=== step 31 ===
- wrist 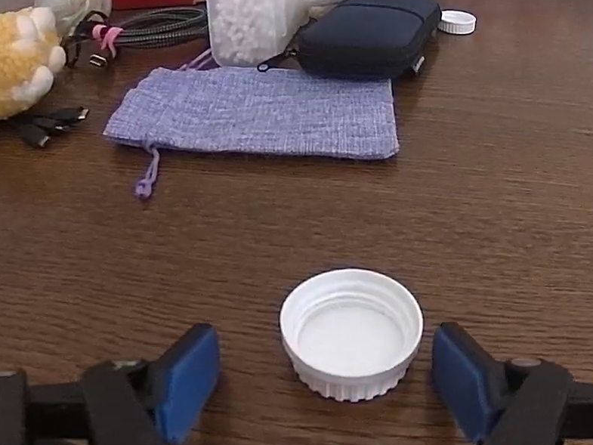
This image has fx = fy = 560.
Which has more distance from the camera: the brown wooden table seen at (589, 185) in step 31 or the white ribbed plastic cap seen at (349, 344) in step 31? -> The brown wooden table is deeper.
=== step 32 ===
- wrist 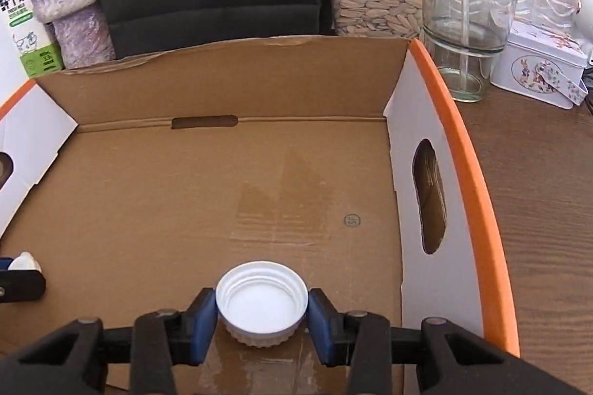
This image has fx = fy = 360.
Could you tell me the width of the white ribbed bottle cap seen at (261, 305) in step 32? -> I'd estimate 1.4 inches.
